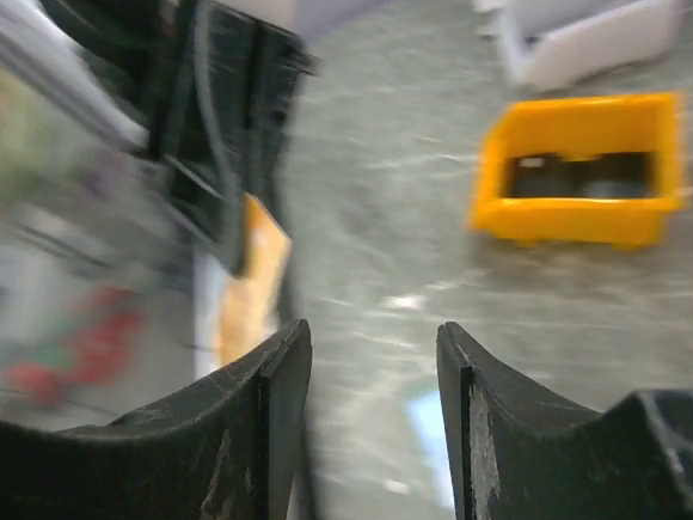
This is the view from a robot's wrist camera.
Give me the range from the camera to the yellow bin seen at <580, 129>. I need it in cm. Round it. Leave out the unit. 45
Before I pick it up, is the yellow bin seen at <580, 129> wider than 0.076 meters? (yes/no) Yes
